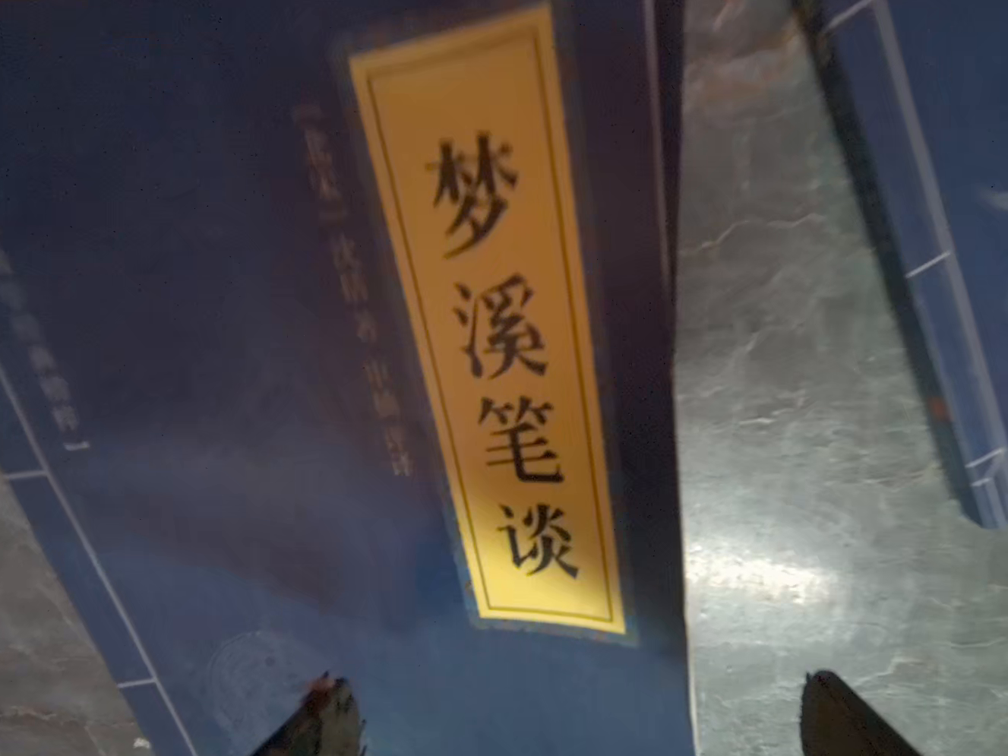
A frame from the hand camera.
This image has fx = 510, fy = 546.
The span of the long yellow label from edge to edge is 1 inch.
Taking its longest dimension, the long yellow label measures about 4 inches.
The distance from the camera to the book at x=264, y=210 comes out to 3 inches.
